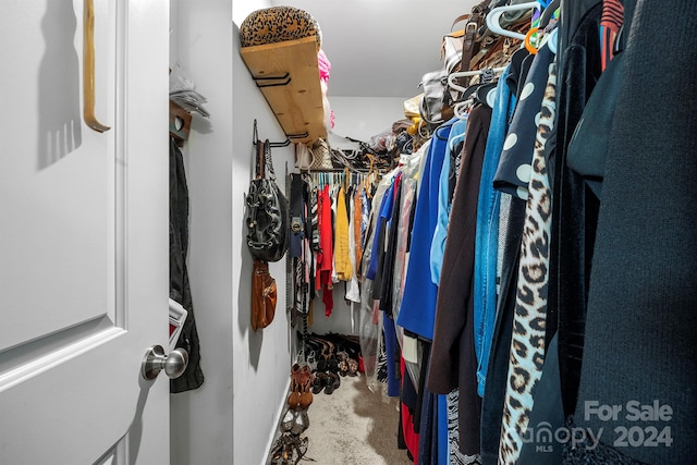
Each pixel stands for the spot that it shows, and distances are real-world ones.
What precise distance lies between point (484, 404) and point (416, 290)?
352 millimetres

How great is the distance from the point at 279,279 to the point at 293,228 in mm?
334

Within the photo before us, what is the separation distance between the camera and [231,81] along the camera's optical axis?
96 cm

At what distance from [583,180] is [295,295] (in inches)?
77.2

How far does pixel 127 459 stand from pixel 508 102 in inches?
36.7

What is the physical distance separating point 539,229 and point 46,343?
0.64 meters

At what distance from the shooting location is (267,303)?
1.21 meters

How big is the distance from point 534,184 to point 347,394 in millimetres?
2118

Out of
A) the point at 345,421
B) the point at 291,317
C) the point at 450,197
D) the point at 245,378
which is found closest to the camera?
the point at 450,197

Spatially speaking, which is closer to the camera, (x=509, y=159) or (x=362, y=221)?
(x=509, y=159)

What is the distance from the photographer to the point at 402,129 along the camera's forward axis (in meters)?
2.03

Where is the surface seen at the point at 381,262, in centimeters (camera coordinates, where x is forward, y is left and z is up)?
(139, -17, -16)

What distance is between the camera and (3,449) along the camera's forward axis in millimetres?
275

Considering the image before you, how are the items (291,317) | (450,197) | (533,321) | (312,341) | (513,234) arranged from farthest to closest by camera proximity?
(312,341) → (291,317) → (450,197) → (513,234) → (533,321)

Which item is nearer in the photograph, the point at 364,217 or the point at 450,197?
the point at 450,197

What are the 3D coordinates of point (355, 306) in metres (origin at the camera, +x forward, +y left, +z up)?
(2.62, -0.07, -0.72)

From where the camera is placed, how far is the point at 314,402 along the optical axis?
6.37 ft

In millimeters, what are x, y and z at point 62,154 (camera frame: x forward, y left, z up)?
(338, 358, 98)

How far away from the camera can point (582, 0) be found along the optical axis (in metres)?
0.35

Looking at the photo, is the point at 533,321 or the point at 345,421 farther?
the point at 345,421

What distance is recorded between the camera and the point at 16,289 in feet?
0.94

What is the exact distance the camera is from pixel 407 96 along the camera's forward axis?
2756mm

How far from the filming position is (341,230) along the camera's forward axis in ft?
7.75
